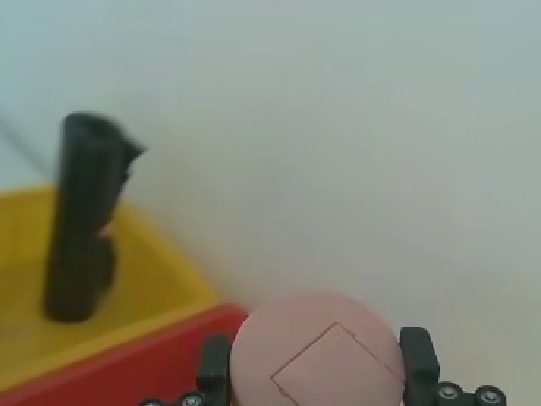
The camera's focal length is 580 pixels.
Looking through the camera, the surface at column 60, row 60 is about 56.1cm away.
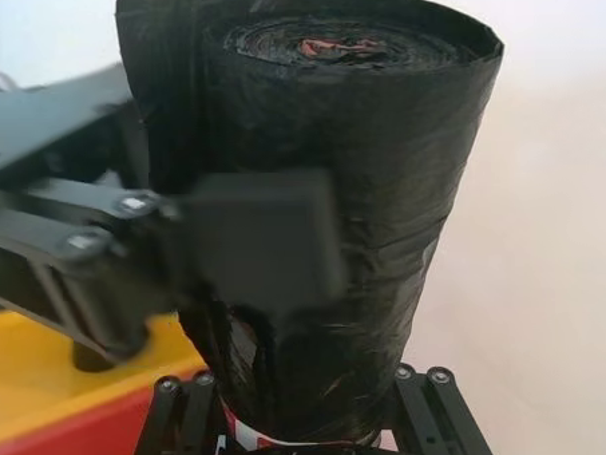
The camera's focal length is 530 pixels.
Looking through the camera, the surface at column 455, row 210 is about 28.8cm away.
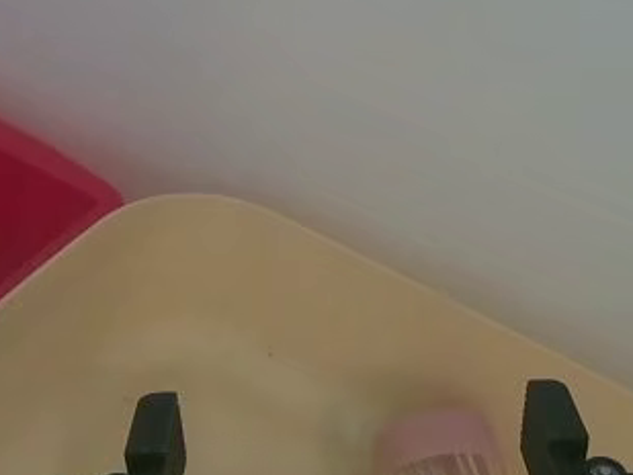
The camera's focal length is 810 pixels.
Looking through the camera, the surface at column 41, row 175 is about 30.9cm away.
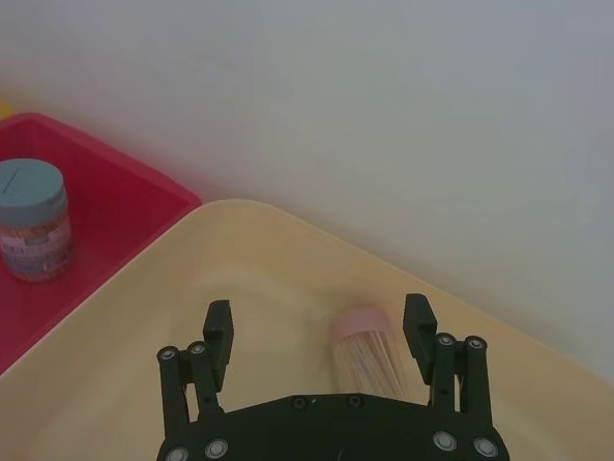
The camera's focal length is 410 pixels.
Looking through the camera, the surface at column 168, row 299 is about 30.5cm away.
